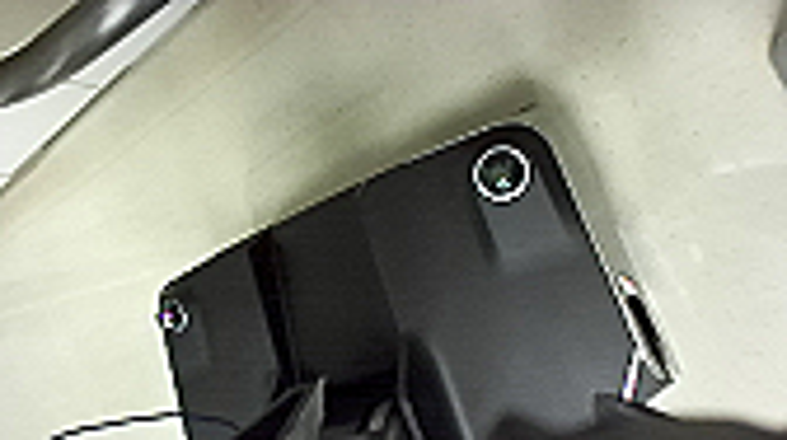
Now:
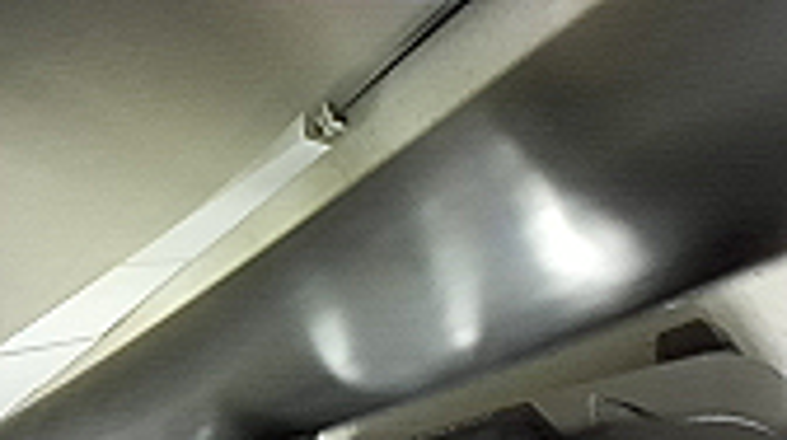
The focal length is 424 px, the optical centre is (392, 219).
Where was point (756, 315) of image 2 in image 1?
[587, 105]
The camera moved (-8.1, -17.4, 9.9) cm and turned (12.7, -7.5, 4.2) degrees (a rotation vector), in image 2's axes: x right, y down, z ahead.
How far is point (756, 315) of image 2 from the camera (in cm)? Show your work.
Same point in image 1: (587, 105)
Lens distortion: small
Without the rotation = (587, 105) rotated by (-12.7, 7.5, -4.2) degrees = (644, 181)
Shift in y = 181 - 315 = -134 px
Pixels from centre = 181 - 219 = -38 px
Depth = (focal length · move down - pixels from centre · move ahead) / shift = (424 · (-17.4) - (-38) · 9.9) / (-134) = (-7377.6 - (-376.2)) / (-134) = -7001.4 / (-134) = 52.2 cm
